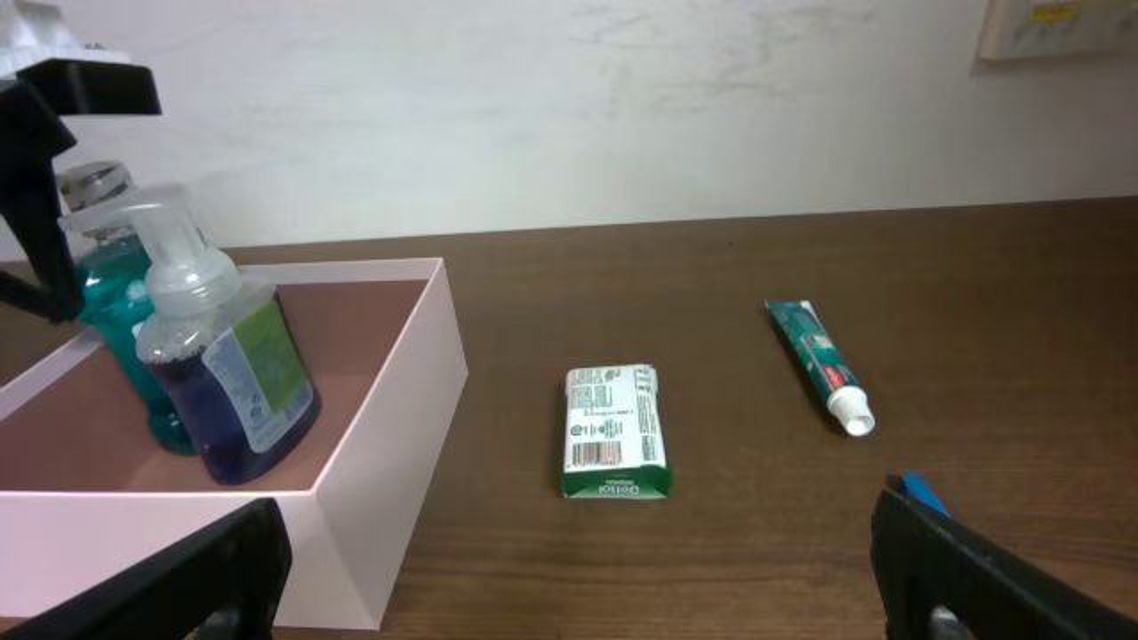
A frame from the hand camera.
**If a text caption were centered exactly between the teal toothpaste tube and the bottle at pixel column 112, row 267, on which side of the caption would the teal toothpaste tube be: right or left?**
right

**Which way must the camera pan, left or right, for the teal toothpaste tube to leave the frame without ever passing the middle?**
left

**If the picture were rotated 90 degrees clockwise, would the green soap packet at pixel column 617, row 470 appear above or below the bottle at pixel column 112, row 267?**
below

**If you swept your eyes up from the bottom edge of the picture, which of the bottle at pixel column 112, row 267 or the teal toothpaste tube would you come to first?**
the teal toothpaste tube

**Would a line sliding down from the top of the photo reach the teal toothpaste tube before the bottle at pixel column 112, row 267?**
no

